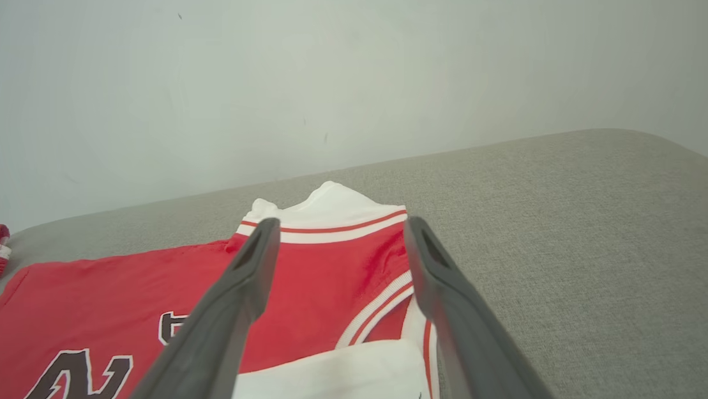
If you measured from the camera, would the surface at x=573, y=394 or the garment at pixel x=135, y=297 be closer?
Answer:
The surface at x=573, y=394
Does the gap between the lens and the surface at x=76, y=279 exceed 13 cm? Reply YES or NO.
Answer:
YES
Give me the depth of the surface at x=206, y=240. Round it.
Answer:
32 cm
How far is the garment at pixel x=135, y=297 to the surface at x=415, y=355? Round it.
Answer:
23 cm
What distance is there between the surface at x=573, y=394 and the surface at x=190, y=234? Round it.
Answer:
34 cm
